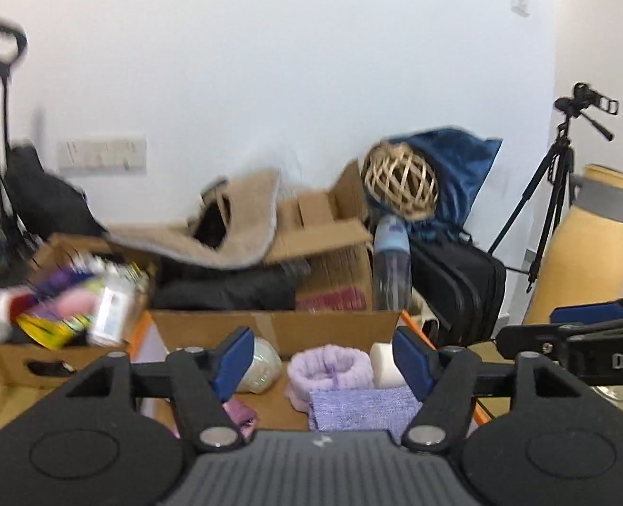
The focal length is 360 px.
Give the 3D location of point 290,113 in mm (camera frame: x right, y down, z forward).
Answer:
(-56, -359, 866)

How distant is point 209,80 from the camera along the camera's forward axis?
0.783 metres

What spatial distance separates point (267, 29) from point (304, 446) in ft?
3.068

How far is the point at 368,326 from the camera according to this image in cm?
45.4

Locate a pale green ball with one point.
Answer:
(257,364)

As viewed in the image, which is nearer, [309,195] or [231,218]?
[231,218]

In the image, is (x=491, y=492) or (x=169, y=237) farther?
(x=169, y=237)

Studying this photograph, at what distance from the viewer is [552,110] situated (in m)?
1.079

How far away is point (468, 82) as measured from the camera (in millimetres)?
954

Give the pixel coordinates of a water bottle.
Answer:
(390, 262)

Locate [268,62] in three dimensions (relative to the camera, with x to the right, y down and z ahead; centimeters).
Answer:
(-11.3, -48.0, 80.1)

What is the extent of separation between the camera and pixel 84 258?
21.47 inches

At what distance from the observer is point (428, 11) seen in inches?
32.98

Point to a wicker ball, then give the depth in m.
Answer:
(400,188), 0.843 m

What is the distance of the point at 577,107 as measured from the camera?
0.745m

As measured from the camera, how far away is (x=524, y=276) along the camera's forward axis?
1.207 metres

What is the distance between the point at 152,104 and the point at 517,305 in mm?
1413

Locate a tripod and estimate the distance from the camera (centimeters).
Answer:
(555, 181), 84.7 centimeters

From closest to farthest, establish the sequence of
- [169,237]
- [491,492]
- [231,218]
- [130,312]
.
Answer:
[491,492] < [130,312] < [169,237] < [231,218]

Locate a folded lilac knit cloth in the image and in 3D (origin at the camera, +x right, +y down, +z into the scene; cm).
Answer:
(362, 409), at (4.8, 15.2, 31.8)

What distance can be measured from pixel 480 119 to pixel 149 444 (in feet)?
3.987

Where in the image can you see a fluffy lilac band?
(330, 366)

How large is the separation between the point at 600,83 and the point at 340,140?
1409 mm
